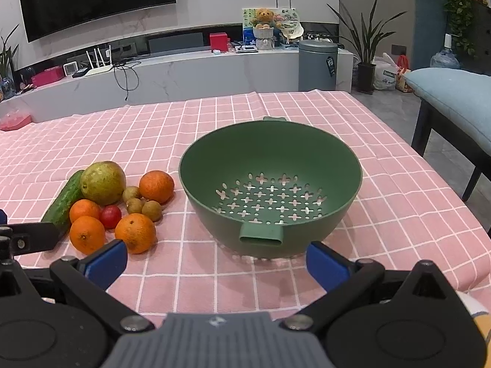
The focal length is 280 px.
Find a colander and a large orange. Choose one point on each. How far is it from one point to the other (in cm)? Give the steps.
Colander: at (270, 186), depth ~ 38.3 cm
Large orange: at (136, 228), depth ~ 28.9 cm
Offset in the image plane ~ 16.6 cm
Depth offset = 38.3 - 28.9 = 9.4 cm
Total distance = sqrt(offset in the image plane**2 + depth offset**2) = sqrt(16.6**2 + 9.4**2) = 19.1 cm
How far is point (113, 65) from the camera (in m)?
1.81
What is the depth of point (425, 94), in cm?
51.6
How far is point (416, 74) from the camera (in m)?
0.56
